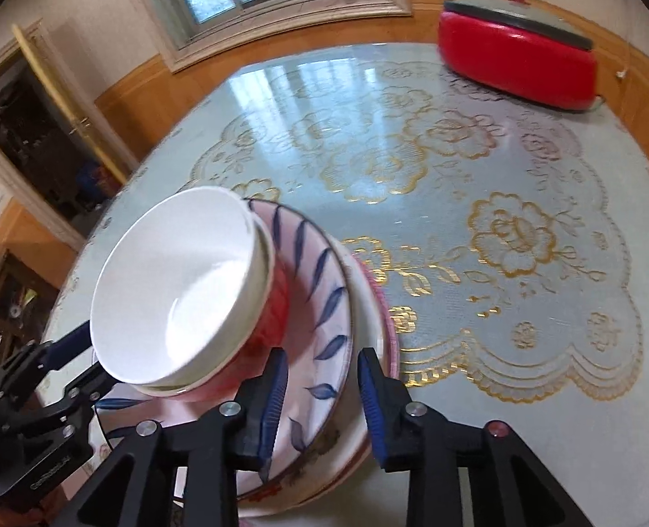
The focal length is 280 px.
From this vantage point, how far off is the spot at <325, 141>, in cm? 32.9 cm.
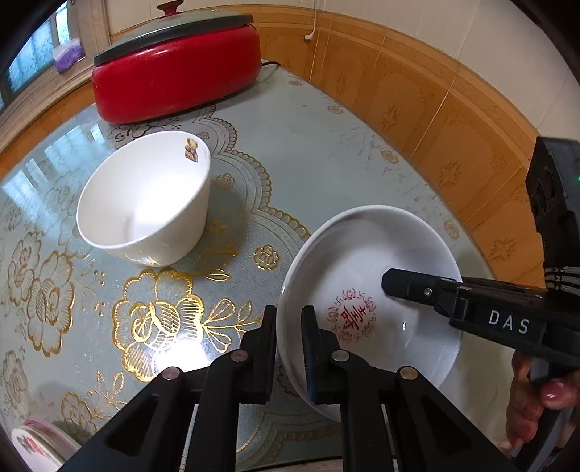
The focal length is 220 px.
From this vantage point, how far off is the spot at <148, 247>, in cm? 11.2 cm.
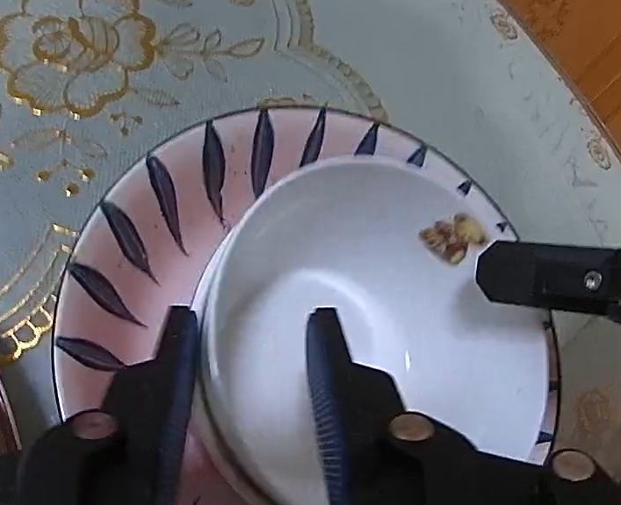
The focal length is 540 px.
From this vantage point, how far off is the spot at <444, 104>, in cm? 34.2 cm.
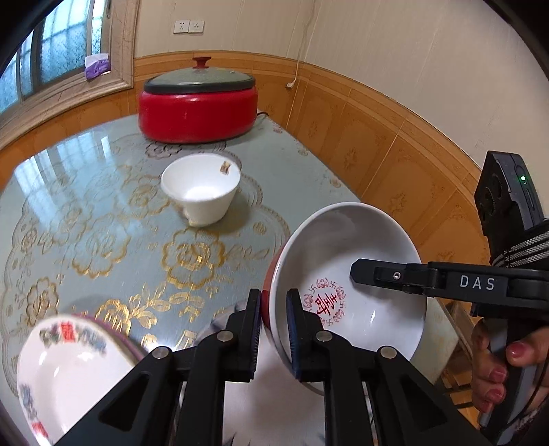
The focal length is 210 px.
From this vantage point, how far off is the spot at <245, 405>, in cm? 16.7 cm.
